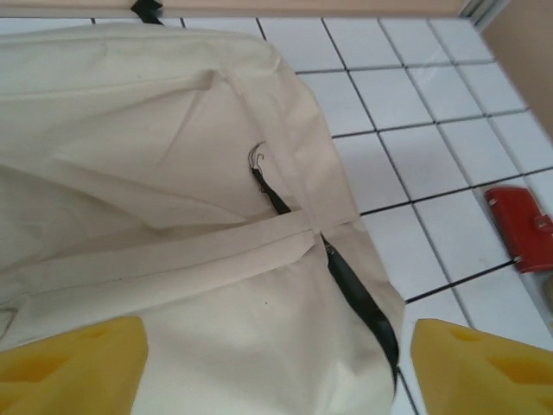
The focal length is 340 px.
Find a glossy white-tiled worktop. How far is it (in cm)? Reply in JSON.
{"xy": [406, 86], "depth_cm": 47.8}
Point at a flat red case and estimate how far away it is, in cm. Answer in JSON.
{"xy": [523, 226], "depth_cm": 40.6}
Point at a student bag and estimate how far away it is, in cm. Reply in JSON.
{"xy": [174, 173], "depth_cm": 26.8}
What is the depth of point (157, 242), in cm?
24.6
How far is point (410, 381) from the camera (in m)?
0.312
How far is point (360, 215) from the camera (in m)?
0.371
